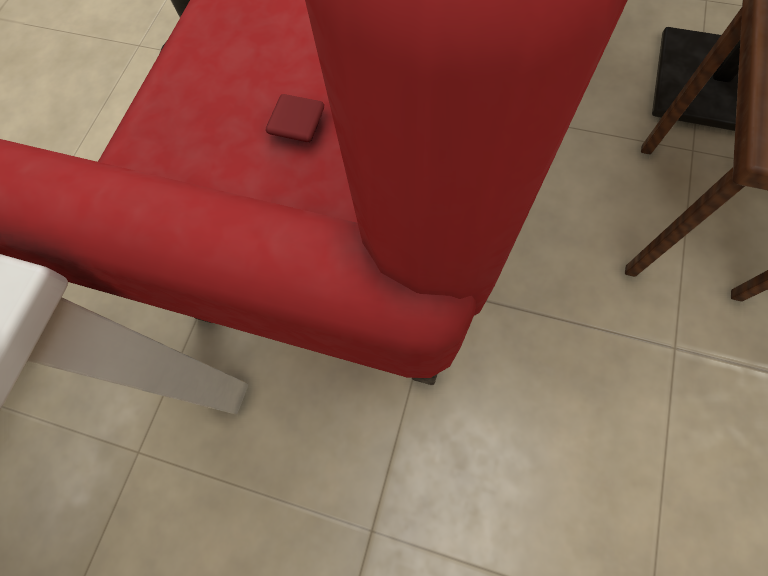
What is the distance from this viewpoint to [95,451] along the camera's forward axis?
1.16 m

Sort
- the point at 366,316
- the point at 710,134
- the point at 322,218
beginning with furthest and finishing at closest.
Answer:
1. the point at 710,134
2. the point at 322,218
3. the point at 366,316

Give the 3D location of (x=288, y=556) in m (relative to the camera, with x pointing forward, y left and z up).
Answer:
(1.054, 0.214, -0.601)

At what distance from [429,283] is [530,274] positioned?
88.8 centimetres

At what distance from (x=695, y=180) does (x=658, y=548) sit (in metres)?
0.95

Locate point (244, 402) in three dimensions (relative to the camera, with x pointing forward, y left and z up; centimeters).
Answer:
(117.8, 34.9, -28.7)

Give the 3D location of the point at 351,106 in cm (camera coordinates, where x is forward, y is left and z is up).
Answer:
(24.8, 1.7, 9.6)

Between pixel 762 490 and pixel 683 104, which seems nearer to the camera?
pixel 762 490

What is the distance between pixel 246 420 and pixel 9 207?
2.505 feet

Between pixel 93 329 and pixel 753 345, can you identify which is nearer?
pixel 93 329

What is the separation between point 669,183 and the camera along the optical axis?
1317 millimetres

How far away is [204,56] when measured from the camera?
860 millimetres

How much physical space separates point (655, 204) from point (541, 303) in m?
0.44

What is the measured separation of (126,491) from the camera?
3.680 ft

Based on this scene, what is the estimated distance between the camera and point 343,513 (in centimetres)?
107.7

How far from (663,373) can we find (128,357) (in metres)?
1.15

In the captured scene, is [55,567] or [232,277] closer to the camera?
[232,277]

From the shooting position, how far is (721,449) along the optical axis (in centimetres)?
107.7

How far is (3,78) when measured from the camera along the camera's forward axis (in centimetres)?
160.3

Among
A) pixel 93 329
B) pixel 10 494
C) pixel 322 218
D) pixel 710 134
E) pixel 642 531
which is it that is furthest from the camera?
pixel 710 134

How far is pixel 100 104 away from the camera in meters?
1.54

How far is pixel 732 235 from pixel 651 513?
75.2 cm

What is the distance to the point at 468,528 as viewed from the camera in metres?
1.05
